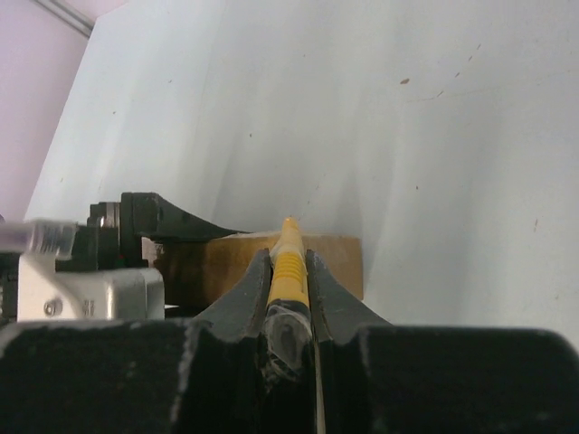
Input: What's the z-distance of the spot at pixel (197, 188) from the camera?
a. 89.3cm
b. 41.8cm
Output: b
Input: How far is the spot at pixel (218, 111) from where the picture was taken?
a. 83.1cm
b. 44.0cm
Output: b
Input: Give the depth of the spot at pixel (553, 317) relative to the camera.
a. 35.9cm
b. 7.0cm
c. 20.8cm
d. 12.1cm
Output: c
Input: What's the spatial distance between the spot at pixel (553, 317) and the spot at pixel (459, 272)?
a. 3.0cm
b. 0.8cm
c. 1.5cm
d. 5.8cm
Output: d
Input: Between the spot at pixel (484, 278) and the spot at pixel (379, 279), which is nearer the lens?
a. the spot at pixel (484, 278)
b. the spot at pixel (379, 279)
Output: a
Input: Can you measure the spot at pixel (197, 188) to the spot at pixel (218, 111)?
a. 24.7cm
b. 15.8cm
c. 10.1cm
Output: c
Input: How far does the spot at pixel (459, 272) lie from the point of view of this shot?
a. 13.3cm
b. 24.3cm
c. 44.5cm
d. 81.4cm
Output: b
